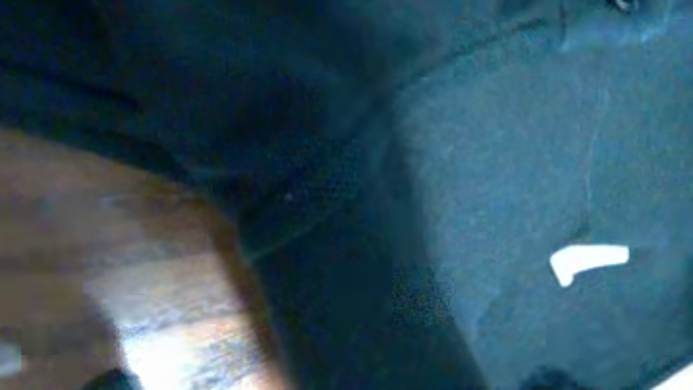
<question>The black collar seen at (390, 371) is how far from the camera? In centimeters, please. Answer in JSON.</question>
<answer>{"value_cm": 10.6}</answer>
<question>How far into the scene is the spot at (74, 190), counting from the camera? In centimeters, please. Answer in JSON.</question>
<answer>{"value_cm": 9.1}</answer>
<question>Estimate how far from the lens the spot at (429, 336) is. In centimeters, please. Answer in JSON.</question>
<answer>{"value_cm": 10.9}</answer>
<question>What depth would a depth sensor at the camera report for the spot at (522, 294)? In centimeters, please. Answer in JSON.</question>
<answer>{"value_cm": 15.5}</answer>
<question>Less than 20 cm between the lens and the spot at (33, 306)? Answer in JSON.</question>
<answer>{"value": true}</answer>
